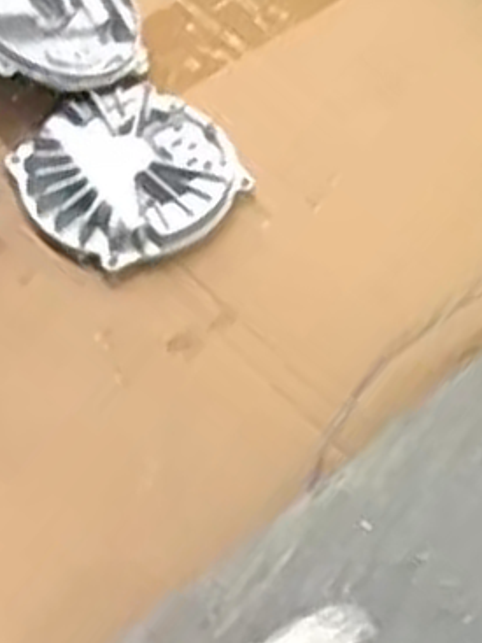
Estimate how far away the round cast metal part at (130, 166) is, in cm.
68.2
